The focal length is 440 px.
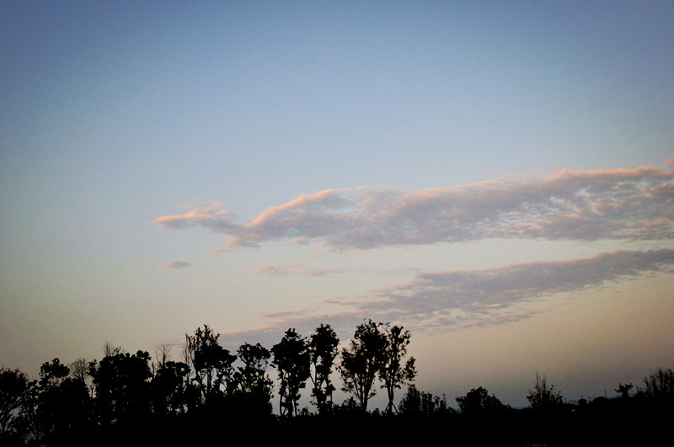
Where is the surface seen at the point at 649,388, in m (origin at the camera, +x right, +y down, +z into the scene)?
(55.46, 29.26, 77.75)

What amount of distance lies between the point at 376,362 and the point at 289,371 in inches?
525

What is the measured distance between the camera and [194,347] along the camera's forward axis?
57469mm

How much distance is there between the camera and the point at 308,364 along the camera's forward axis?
63750 mm

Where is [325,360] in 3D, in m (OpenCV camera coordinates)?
(-1.66, 20.05, 64.06)

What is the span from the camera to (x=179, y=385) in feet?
216

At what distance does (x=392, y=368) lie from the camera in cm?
6669

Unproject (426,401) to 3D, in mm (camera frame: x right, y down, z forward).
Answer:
(16271, 32236, 79562)

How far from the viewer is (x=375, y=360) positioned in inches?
2628

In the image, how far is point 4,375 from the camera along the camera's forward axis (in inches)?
2506

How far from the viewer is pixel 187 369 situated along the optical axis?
6650 cm

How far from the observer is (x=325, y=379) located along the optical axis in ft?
209

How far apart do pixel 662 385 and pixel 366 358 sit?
52.7 m

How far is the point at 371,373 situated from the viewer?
219 ft
